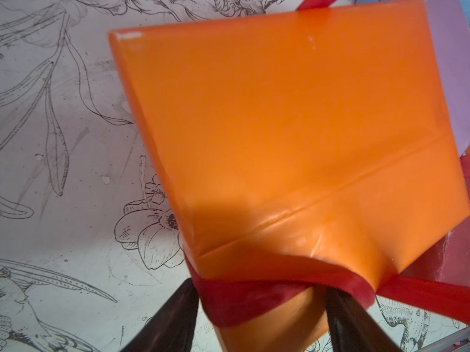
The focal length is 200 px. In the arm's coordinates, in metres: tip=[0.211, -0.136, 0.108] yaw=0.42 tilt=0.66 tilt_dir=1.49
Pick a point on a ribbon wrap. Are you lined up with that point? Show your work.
Ribbon wrap: at (250, 299)
Where the gripper would land, going straight down: (263, 290)
Offset right in the picture ≈ -0.011 m
Offset up in the picture ≈ 0.005 m (as if seen from straight overhead; perspective puts the point's pixel below the landing spot)
Picture right, in the arm's axes = (cos(yaw), sin(yaw)) = (cos(0.42), sin(0.42)) = (0.913, 0.408)
Picture up, in the arm's axes = (-sin(yaw), cos(yaw)) = (-0.408, 0.913)
Move = offset right × picture right + offset up × picture up = -0.011 × (0.913, 0.408) + 0.005 × (-0.408, 0.913) = (-0.012, 0.000) m
Target = tip + move = (0.211, -0.136) + (-0.012, 0.000) = (0.199, -0.136) m
Length of the move = √((-0.012)² + 0.000²) = 0.012 m
Lined up (within 0.02 m)? 0.012 < 0.02, so yes
